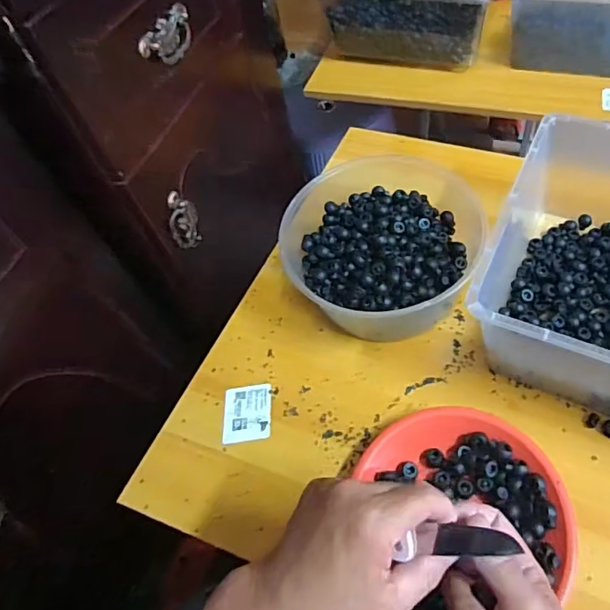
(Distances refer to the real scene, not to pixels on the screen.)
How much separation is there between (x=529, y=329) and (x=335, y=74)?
0.65 metres

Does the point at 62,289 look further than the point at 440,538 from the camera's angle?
Yes

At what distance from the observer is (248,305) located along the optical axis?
656 mm

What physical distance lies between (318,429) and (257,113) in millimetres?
467

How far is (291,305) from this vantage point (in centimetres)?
64.6

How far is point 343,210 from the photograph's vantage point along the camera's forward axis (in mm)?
631

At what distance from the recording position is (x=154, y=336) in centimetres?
72.9

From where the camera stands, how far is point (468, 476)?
484mm

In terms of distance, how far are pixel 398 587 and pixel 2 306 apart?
41.0 cm

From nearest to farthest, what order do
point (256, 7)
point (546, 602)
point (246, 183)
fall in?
1. point (546, 602)
2. point (256, 7)
3. point (246, 183)

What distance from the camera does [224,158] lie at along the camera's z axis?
71.0 centimetres

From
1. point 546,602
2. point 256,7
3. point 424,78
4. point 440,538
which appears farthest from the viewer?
point 424,78

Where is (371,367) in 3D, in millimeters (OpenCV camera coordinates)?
(79, 67, 581)

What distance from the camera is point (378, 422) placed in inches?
21.46

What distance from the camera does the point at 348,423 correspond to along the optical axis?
55.3 cm

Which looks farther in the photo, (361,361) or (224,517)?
(361,361)

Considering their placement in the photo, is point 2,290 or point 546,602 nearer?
point 546,602

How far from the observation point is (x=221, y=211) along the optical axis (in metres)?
0.74

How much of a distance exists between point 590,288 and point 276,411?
1.249ft

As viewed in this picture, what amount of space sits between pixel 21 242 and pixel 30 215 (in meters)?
0.03

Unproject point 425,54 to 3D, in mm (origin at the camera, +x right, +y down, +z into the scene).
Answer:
(205, -425, 805)

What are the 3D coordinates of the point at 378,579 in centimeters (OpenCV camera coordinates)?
(4.7, 16.1, 32.4)

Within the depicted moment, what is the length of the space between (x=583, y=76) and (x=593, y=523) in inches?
26.02
